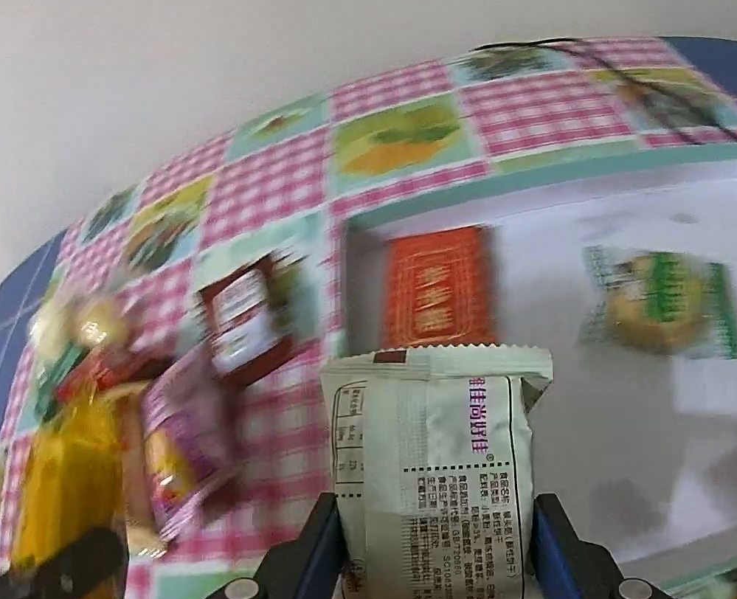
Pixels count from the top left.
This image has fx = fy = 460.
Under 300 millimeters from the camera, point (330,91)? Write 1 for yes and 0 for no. 0
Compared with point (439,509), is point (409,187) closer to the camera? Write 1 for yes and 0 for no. 0
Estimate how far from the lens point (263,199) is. Close to 384 millimeters.
